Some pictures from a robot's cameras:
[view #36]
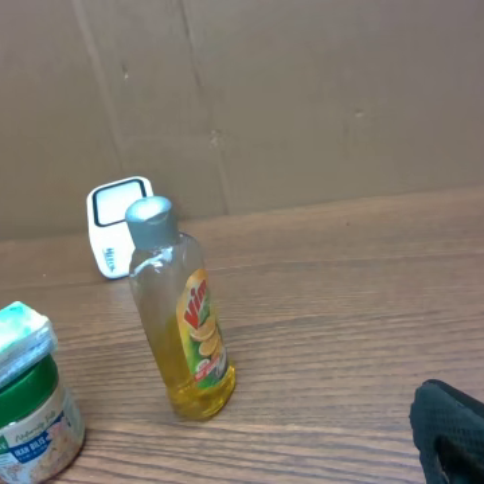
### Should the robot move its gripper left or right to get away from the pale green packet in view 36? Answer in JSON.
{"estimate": "right"}

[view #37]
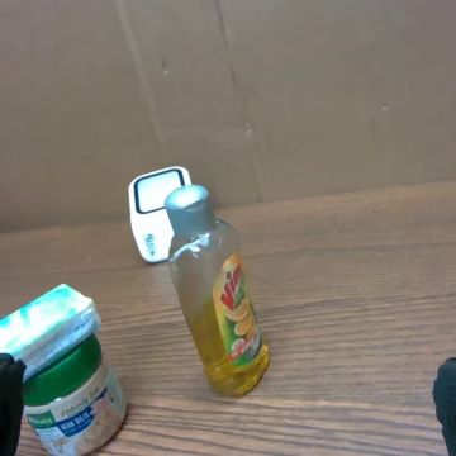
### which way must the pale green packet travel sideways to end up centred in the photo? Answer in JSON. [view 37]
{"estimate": "right"}

